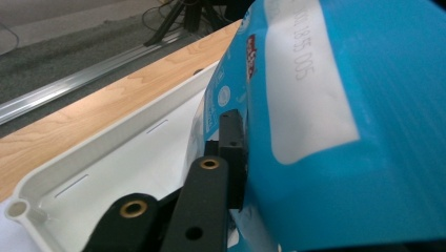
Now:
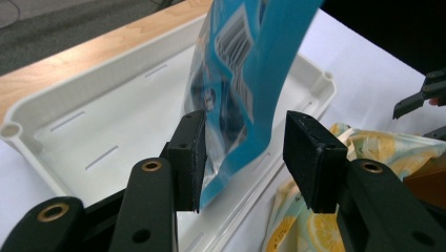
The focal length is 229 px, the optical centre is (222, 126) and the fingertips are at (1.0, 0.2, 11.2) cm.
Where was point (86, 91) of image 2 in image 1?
[91, 155]
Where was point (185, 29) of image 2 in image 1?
[185, 86]
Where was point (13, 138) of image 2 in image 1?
[20, 216]
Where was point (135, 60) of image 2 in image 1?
[137, 120]
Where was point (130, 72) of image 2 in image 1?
[133, 131]
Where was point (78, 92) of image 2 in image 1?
[83, 157]
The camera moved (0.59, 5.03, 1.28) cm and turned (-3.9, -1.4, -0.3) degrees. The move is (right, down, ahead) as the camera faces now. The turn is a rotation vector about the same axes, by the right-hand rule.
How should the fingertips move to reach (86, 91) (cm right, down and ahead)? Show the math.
In image 1: (91, 155)
Lens distortion: small
Without the rotation = (91, 155) rotated by (3.9, 1.4, 0.3) degrees = (99, 138)
Parallax in y = 138 − 91 = 47 px
Pixels from centre = 138 − 126 = 12 px
Depth = (focal length × move down − pixels from centre × move ahead) ÷ parallax = (229 × 5.03 − 12 × 1.28) ÷ 47 = (1151.87 − 15.36) ÷ 47 = 1136.51 ÷ 47 = 24.2 cm
Right of the camera ≈ -14.5 cm
Down from the camera ≈ -3.6 cm
Offset = (right, down, depth) − fingertips = (-14.5, -3.6, 24.2) − (1.0, 0.2, 11.2) = (-15.5, -3.8, 13.0) cm
Between the fingers? no
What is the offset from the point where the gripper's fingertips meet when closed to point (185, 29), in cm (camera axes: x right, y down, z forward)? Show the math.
In image 1: (185, 86)
Lens distortion: small
Without the rotation = (185, 86) rotated by (3.9, 1.4, 0.3) degrees = (190, 70)
Parallax in y = 70 − 29 = 41 px
Pixels from centre = 70 − 126 = -56 px
Depth = (focal length × move down − pixels from centre × move ahead) ÷ parallax = (229 × 5.03 − (-56) × 1.28) ÷ 41 = (1151.87 − (-71.68)) ÷ 41 = 1223.55 ÷ 41 = 29.8 cm
Right of the camera = (x − centre x) × depth ÷ focal length = (185 − 222) × 29.8 ÷ 229 = -4.8 cm
Down from the camera = (y − centre y) × depth ÷ focal length = (29 − 126) × 29.8 ÷ 229 = -12.6 cm
Offset = (right, down, depth) − fingertips = (-4.8, -12.6, 29.8) − (1.0, 0.2, 11.2) = (-5.8, -12.8, 18.6) cm
Between the fingers? no
